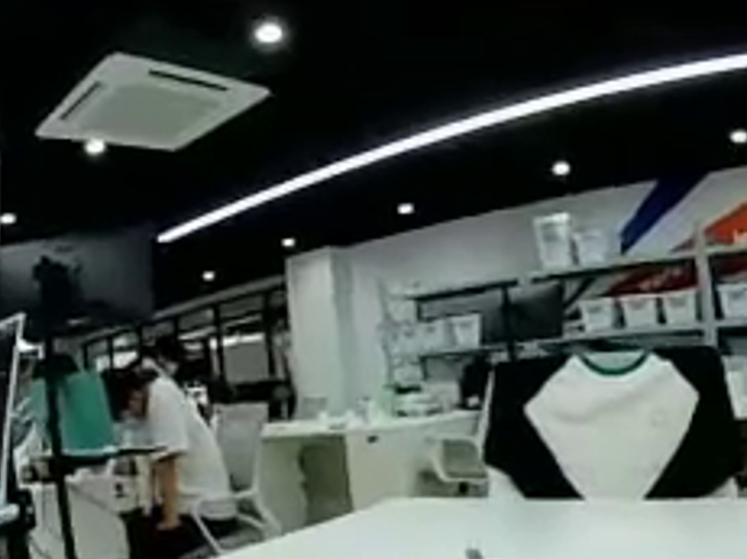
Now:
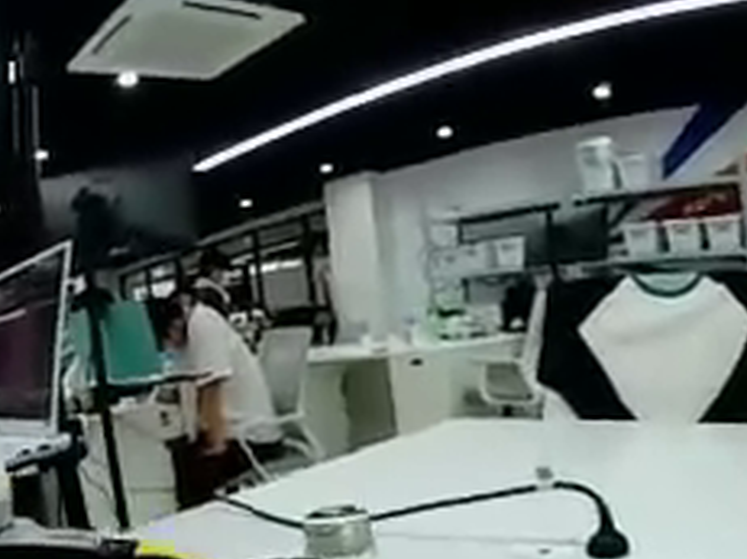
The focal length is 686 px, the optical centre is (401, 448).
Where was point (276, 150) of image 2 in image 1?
[238, 223]
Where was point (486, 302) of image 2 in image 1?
[444, 379]
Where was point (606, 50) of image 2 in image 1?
[566, 126]
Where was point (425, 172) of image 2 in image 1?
[385, 248]
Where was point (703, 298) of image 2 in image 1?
[648, 375]
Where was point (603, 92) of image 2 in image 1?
[562, 168]
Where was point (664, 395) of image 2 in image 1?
[609, 472]
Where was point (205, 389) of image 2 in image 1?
[160, 463]
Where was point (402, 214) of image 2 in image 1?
[362, 290]
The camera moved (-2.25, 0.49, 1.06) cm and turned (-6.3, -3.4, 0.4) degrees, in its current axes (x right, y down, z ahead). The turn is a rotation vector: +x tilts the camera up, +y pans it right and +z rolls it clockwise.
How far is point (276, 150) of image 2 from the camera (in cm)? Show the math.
Same point in image 1: (238, 223)
Lens distortion: too large to triangulate
Depth ~ 518.0 cm
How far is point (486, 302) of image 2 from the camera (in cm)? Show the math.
Same point in image 1: (444, 379)
Lens distortion: small
With the camera's turn undone = (444, 379) rotated by (6.3, 3.4, -0.4) degrees = (485, 301)
Shift in x = 485 - 486 = -1 px, too small to triangulate
Depth ~ 572.1 cm
